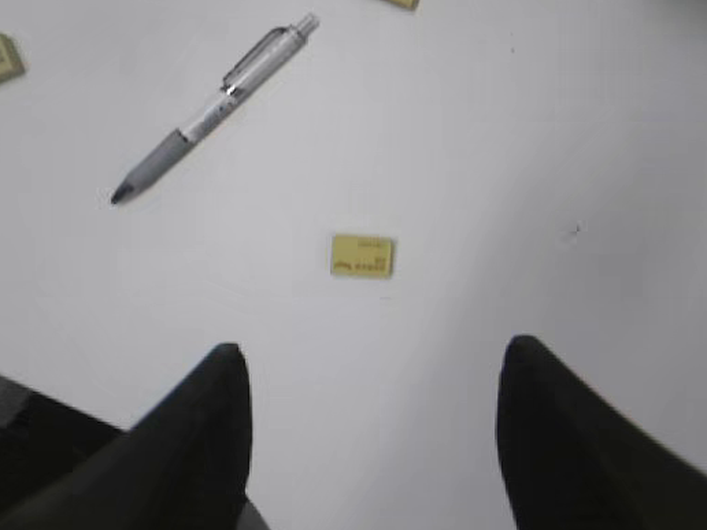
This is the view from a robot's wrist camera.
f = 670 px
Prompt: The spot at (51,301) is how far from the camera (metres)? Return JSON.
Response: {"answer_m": 0.379}

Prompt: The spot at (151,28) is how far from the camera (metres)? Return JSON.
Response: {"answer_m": 0.357}

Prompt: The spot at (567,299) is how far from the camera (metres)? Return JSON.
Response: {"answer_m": 0.359}

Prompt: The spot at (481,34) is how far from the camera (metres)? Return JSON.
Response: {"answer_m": 0.346}

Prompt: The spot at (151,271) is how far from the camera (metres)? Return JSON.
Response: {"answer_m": 0.374}

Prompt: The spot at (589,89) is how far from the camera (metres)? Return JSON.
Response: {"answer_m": 0.346}

